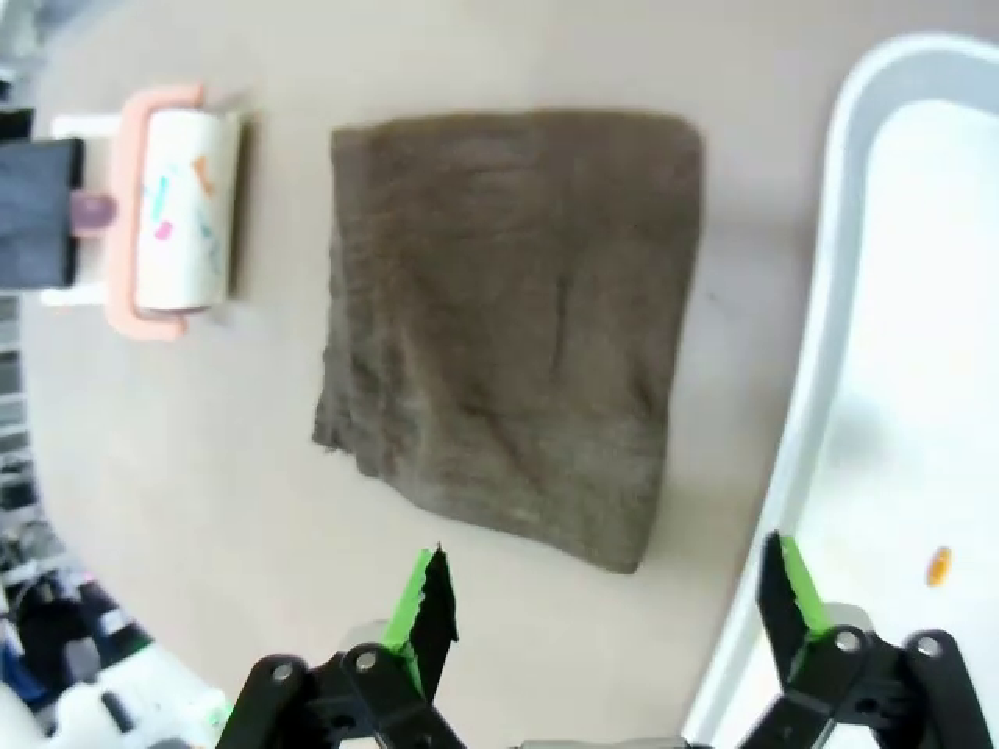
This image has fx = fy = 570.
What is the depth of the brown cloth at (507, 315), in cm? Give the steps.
Actual size ≈ 16.3 cm
Edge pixels: (494, 527), (521, 115)
Apparent size = √((521 − 494)² + (527 − 115)²) = 413 px
Distance = focal length × actual size / apparent size = 570 × 16.3 / 413 = 22.5 cm
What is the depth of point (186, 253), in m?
0.252
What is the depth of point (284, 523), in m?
0.310
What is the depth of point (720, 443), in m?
0.193
